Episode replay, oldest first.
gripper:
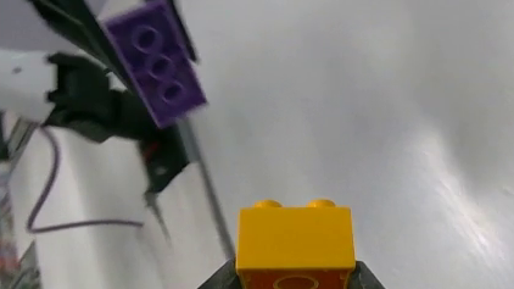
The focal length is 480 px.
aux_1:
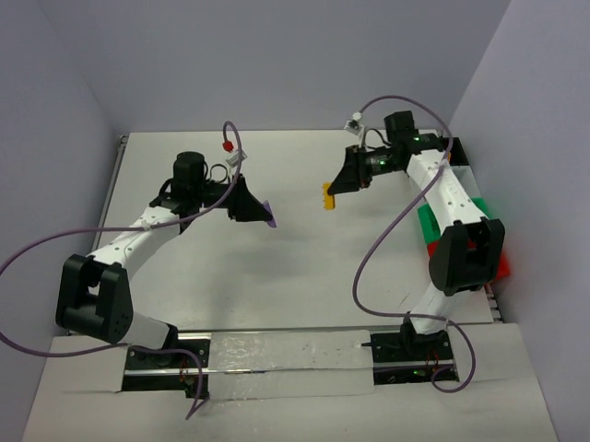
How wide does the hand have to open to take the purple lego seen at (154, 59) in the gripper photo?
My estimate is 32 millimetres.
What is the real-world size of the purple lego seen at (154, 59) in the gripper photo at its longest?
Approximately 60 millimetres.
